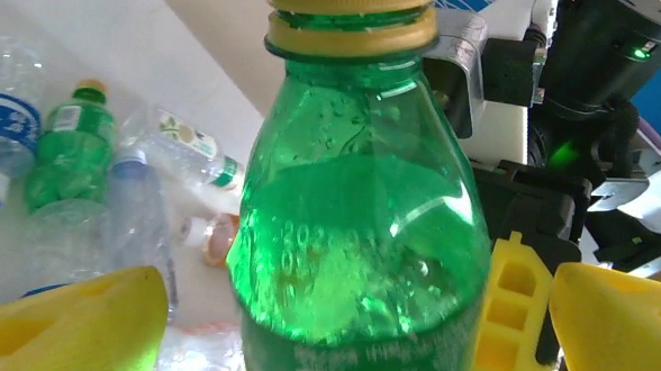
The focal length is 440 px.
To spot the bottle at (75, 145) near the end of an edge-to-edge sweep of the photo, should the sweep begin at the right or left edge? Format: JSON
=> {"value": "right"}
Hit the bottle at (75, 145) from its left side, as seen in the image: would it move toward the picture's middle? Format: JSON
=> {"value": "yes"}
